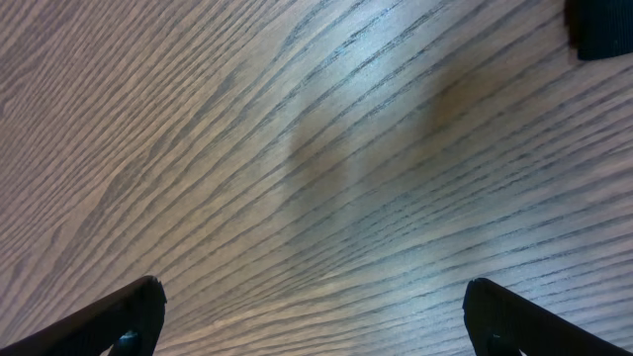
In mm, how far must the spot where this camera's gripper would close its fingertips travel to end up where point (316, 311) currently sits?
112

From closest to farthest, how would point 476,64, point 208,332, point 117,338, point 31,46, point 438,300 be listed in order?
point 117,338 < point 476,64 < point 438,300 < point 31,46 < point 208,332

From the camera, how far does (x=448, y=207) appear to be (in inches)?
5.98

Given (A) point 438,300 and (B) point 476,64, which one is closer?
(B) point 476,64

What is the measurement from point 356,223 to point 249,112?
8.0cm

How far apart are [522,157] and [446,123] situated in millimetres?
35

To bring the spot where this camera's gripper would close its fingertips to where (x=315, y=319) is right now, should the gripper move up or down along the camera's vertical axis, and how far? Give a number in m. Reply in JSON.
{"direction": "down", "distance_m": 0.054}

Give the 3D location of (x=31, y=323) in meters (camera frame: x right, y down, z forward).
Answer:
(-0.267, 0.139, 0.301)

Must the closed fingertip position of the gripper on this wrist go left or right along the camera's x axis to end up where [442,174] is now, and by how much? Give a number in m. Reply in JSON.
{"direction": "right", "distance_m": 0.060}

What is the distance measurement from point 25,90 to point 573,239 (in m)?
0.319

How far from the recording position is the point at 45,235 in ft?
0.819

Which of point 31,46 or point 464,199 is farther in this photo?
point 31,46

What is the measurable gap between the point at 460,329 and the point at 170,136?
0.193 m

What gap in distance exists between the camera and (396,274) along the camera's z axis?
6.77 inches

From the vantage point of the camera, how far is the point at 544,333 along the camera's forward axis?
0.064 metres

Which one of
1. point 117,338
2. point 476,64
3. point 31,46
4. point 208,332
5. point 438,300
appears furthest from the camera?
point 208,332

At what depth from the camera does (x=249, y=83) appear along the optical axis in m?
0.160

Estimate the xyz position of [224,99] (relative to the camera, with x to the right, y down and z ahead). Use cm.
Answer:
(-4.7, -4.0, 16.7)

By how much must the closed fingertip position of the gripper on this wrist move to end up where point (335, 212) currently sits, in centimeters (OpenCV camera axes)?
(1.2, -1.6, 7.5)

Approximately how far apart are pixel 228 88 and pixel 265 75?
0.022 meters

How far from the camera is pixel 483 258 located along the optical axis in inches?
6.11

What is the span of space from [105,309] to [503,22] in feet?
0.516

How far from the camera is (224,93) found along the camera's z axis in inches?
6.52

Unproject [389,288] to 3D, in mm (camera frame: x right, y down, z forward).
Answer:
(42, 61, 176)

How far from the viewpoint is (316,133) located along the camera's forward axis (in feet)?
0.520

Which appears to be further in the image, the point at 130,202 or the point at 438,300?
the point at 130,202

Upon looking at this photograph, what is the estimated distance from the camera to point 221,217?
19.3 centimetres
